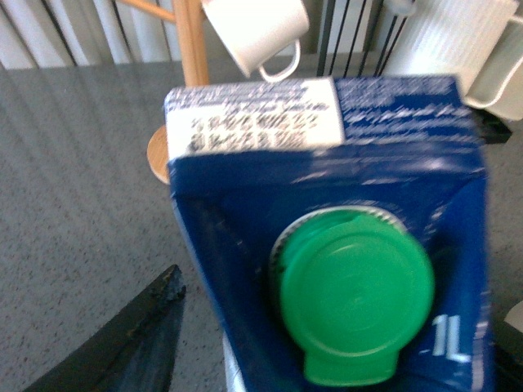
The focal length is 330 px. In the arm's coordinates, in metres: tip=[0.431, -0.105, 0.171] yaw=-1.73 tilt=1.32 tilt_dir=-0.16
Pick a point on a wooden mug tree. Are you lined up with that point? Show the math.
Wooden mug tree: pixel (188, 16)
Where the gripper would land, going straight down: (289, 269)
Gap right in the image ≈ -0.066 m
Gap up in the image ≈ 0.217 m
Image right, in the arm's axes = (cos(yaw), sin(yaw)) = (cos(-1.73), sin(-1.73)) = (-0.159, -0.987)
Image up, in the arm's axes = (-sin(yaw), cos(yaw)) = (0.987, -0.159)
Move = gap right × image right + gap up × image up = -0.066 × (-0.159, -0.987) + 0.217 × (0.987, -0.159) = (0.225, 0.031) m
Goal = tip + move = (0.431, -0.105) + (0.225, 0.031) = (0.656, -0.074) m
Distance to move = √(0.225² + 0.031²) = 0.227 m
Lined up (within 0.02 m)? 0.227 ≥ 0.02, so no
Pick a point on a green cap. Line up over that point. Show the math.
Green cap: pixel (353, 281)
Where the gripper would land, going straight down: (289, 269)
Gap right in the image ≈ 0.005 m
Gap up in the image ≈ -0.027 m
Image right, in the arm's axes = (cos(yaw), sin(yaw)) = (cos(-1.73), sin(-1.73)) = (-0.159, -0.987)
Image up, in the arm's axes = (-sin(yaw), cos(yaw)) = (0.987, -0.159)
Move = gap right × image right + gap up × image up = 0.005 × (-0.159, -0.987) + (-0.027) × (0.987, -0.159) = (-0.027, -0.001) m
Goal = tip + move = (0.431, -0.105) + (-0.027, -0.001) = (0.404, -0.106) m
Distance to move = √((-0.027)² + (-0.001)²) = 0.027 m
Lined up before the move (within 0.02 m)? 0.027 ≥ 0.02, so no
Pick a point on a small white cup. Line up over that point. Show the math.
Small white cup: pixel (255, 28)
Where the gripper would land, going straight down: (289, 269)
Gap right in the image ≈ -0.016 m
Gap up in the image ≈ 0.211 m
Image right, in the arm's axes = (cos(yaw), sin(yaw)) = (cos(-1.73), sin(-1.73)) = (-0.159, -0.987)
Image up, in the arm's axes = (-sin(yaw), cos(yaw)) = (0.987, -0.159)
Move = gap right × image right + gap up × image up = -0.016 × (-0.159, -0.987) + 0.211 × (0.987, -0.159) = (0.211, -0.018) m
Goal = tip + move = (0.431, -0.105) + (0.211, -0.018) = (0.642, -0.123) m
Distance to move = √(0.211² + (-0.018)²) = 0.212 m
Lined up before the move (within 0.02 m)? 0.212 ≥ 0.02, so no
